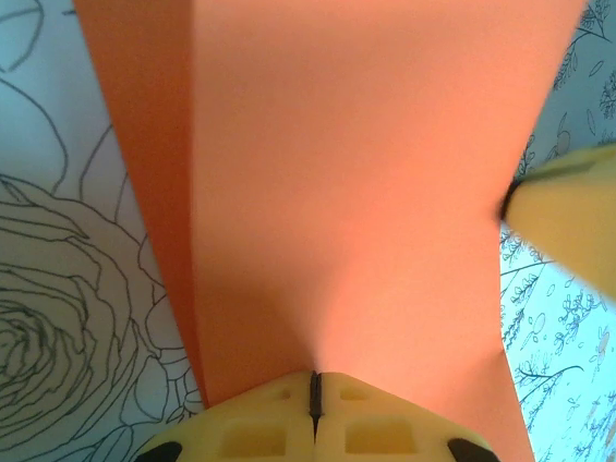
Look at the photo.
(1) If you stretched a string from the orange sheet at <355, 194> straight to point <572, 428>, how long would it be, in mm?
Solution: around 225 mm
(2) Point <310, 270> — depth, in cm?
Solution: around 8.5 cm
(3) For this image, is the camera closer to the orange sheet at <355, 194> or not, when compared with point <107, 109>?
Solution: no
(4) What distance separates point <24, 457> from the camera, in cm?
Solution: around 6.0 cm
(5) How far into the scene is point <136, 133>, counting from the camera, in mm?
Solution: around 60 mm
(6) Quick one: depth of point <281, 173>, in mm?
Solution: around 76 mm
